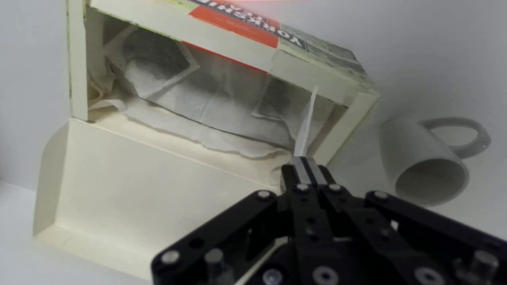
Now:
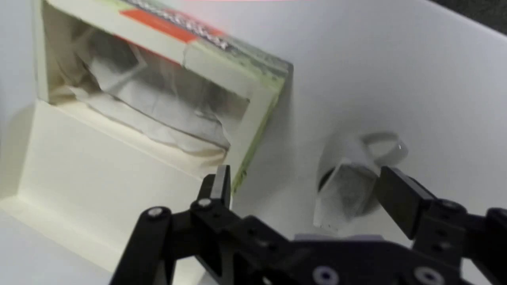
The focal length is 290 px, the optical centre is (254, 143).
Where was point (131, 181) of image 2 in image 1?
[193, 197]
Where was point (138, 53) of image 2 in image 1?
[190, 55]
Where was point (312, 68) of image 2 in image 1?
[371, 54]
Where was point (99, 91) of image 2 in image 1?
[132, 97]
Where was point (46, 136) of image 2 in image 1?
[88, 158]
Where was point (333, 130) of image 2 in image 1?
[386, 116]
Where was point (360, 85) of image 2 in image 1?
[421, 69]
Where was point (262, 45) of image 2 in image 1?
[317, 32]
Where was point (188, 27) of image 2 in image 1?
[255, 22]
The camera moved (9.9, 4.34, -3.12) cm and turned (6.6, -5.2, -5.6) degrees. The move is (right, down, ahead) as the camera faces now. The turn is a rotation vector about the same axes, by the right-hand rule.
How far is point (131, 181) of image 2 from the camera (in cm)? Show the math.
In image 1: (193, 197)
Lens distortion: small
Without the rotation = (193, 197) rotated by (-6.6, 5.2, 5.6) degrees = (212, 226)
Parallax in x = 212 − 131 = 81 px
Pixels from centre = 212 − 254 = -42 px
Depth = (focal length × move right − pixels from centre × move ahead) ÷ parallax = (290 × 9.9 − (-42) × (-3.12)) ÷ 81 = (2871 − 131.04) ÷ 81 = 2739.96 ÷ 81 = 33.8 cm
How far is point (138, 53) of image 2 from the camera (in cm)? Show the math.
In image 1: (190, 55)
Lens distortion: small
Without the rotation = (190, 55) rotated by (-6.6, 5.2, 5.6) degrees = (225, 87)
Parallax in x = 225 − 138 = 87 px
Pixels from centre = 225 − 254 = -29 px
Depth = (focal length × move right − pixels from centre × move ahead) ÷ parallax = (290 × 9.9 − (-29) × (-3.12)) ÷ 87 = (2871 − 90.48) ÷ 87 = 2780.52 ÷ 87 = 32.0 cm
